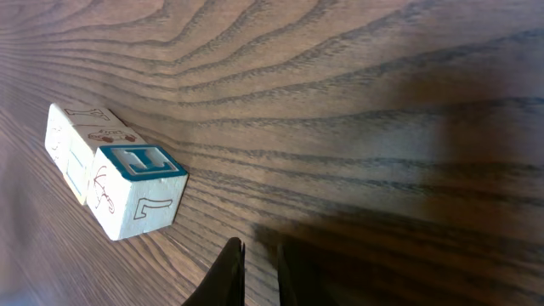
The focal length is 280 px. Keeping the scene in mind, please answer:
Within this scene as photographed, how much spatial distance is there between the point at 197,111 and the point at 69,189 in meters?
0.17

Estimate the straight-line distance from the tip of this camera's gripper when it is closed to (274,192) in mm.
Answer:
21

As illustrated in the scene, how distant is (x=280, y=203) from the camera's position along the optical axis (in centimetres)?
10.0

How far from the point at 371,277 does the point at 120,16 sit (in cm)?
18.8

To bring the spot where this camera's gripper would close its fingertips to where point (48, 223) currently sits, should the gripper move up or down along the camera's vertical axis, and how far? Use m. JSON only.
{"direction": "down", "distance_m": 0.032}

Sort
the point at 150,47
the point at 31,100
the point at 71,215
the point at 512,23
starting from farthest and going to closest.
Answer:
the point at 31,100 → the point at 71,215 → the point at 150,47 → the point at 512,23

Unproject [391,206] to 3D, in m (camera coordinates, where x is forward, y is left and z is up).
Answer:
(0.078, -0.034, -0.015)

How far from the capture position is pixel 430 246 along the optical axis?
0.07 m

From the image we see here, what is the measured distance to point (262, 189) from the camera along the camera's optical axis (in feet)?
0.34

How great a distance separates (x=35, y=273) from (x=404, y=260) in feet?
1.20

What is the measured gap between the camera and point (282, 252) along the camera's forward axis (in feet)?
0.26

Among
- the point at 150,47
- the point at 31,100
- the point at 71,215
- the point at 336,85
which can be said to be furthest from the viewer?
the point at 31,100

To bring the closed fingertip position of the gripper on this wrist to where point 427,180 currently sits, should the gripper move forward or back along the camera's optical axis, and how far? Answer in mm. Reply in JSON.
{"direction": "back", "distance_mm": 23}

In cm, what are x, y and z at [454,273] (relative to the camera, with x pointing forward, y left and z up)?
(6.9, -4.7, -3.1)

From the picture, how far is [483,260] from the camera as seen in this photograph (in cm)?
6.6

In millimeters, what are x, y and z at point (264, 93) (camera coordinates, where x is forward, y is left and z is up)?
(102, 2, 21)

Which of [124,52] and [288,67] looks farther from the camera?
[124,52]

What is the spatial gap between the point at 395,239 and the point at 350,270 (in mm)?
18

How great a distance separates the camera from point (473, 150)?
66 millimetres

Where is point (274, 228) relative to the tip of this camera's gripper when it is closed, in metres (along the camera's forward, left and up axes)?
(0.007, -0.002, 0.007)

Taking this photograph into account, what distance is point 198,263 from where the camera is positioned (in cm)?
12.9

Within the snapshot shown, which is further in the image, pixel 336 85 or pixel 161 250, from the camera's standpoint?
pixel 161 250

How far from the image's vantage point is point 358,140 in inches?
3.26

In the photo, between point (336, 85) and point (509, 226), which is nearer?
point (509, 226)

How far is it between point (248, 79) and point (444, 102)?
6.6 cm

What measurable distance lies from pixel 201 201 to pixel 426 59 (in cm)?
10.2

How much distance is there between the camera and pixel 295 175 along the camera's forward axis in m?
0.10
